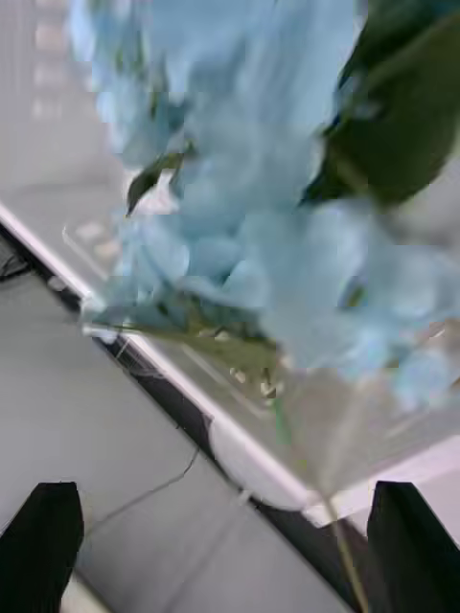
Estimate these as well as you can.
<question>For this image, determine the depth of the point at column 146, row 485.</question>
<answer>Approx. 61.0 in</answer>
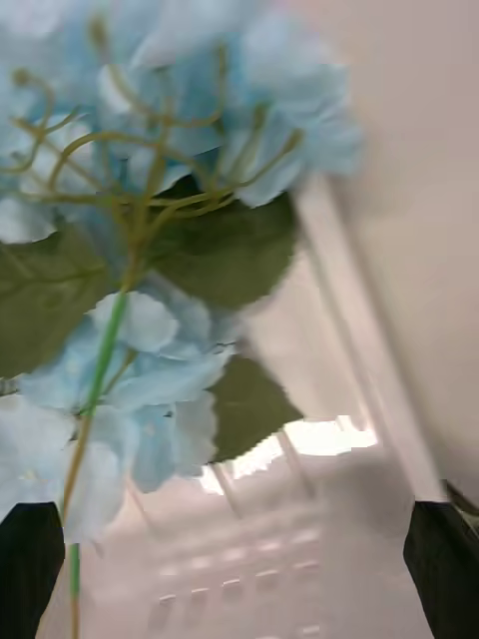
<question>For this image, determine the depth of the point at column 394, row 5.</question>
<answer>Approx. 7.4 in</answer>
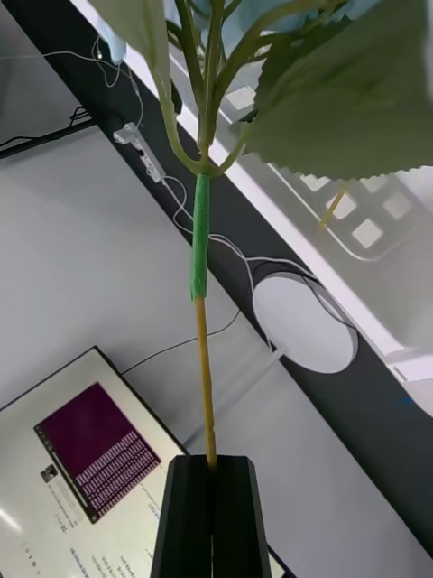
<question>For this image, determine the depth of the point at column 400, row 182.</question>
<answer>Approx. 10.1 in</answer>
